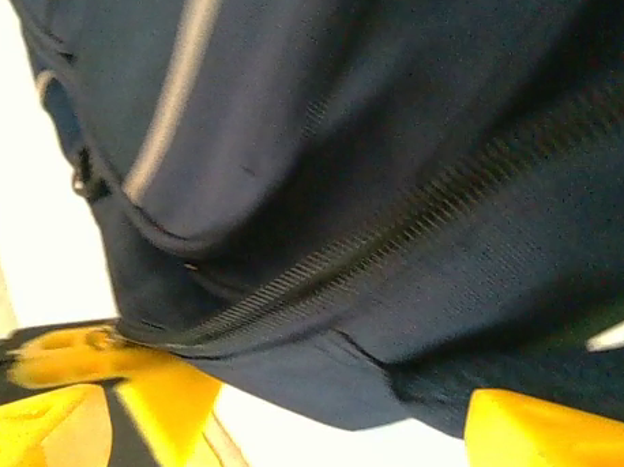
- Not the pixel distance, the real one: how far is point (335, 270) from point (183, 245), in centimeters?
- about 7.5 centimeters
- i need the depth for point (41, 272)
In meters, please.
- about 0.562 meters
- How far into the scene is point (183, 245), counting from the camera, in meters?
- about 0.173 meters
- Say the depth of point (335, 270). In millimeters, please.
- about 113 millimeters
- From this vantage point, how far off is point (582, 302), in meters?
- about 0.103 meters
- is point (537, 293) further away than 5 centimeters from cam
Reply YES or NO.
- YES
